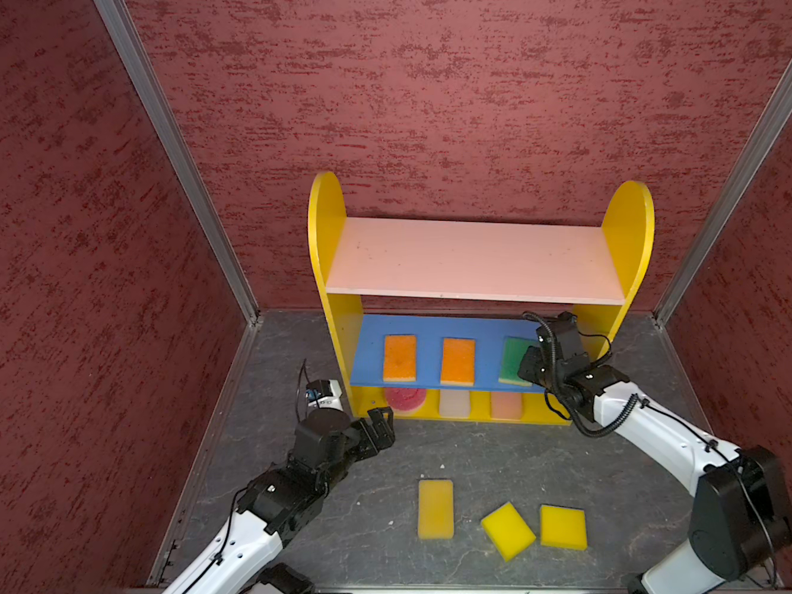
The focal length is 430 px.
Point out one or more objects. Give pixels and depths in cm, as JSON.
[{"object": "white sponge", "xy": [454, 403], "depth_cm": 99.6}, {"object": "orange sponge", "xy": [457, 355], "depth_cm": 93.7}, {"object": "peach orange sponge", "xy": [503, 405], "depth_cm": 100.1}, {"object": "pale yellow sponge", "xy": [435, 499], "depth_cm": 87.9}, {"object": "orange sponge", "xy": [400, 352], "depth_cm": 93.9}, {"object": "bright yellow diamond sponge", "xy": [511, 533], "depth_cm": 83.7}]
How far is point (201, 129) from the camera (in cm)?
88.4
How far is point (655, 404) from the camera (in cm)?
56.8
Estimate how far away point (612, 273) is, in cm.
74.5
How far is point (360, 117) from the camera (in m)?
0.854
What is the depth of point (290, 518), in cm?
52.6
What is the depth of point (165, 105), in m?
0.839
